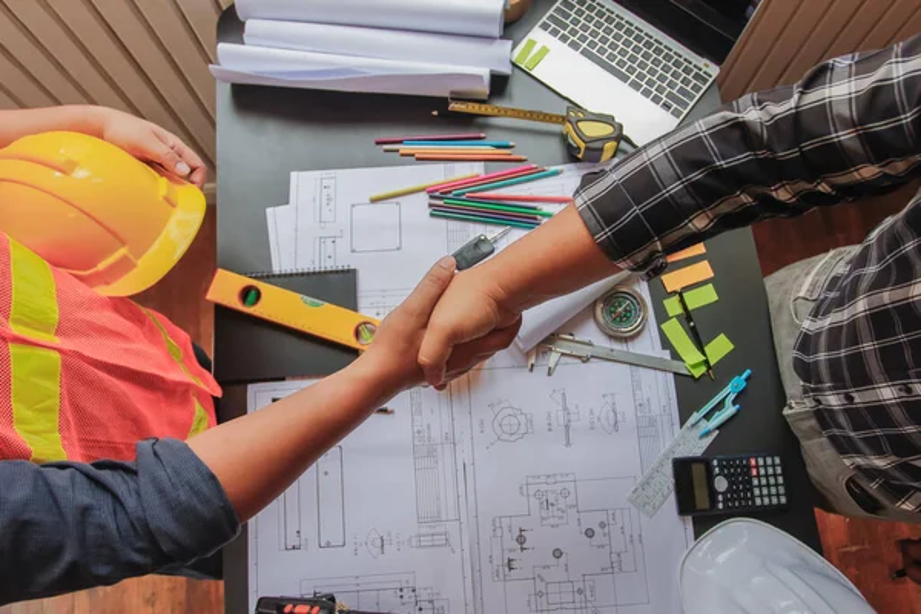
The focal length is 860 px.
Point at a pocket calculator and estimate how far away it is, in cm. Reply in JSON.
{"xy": [729, 484], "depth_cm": 117.2}
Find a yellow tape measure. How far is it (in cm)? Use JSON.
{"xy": [574, 125], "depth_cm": 125.8}
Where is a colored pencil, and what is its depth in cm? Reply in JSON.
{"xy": [455, 151], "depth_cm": 128.5}
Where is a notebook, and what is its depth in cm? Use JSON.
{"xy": [281, 343], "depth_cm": 121.8}
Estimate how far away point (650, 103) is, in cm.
132.0
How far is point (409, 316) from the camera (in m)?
1.063
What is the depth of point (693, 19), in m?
1.334
